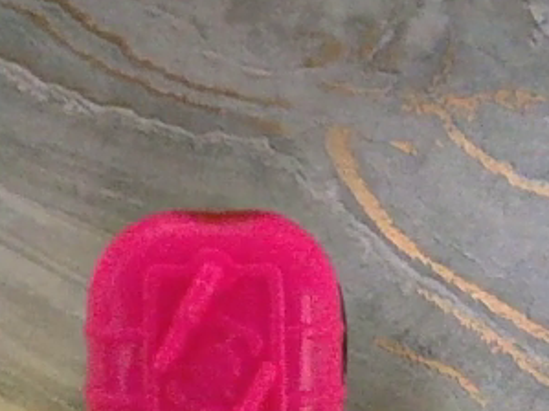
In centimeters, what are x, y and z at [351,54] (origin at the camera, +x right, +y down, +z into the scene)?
(1.0, -2.1, 10.0)

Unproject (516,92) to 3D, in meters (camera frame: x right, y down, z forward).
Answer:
(0.033, -0.016, 0.103)

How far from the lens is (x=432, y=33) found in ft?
0.331

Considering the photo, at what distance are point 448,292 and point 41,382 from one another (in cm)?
5.8

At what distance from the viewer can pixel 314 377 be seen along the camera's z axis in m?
0.067

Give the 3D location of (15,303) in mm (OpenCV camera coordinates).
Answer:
(-36, 14, 96)

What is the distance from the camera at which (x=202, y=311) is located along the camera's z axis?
65mm

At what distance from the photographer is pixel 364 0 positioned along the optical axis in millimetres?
100

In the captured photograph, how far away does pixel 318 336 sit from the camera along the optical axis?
0.222ft

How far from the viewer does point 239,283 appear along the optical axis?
6.6 centimetres

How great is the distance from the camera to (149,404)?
6.5cm

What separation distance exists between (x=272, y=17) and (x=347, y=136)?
19 mm

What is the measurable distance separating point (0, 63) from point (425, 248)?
64mm

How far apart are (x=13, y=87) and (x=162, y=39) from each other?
2.1 centimetres

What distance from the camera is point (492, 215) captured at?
0.338ft

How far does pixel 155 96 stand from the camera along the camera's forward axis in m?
0.097

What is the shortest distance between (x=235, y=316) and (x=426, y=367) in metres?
0.046
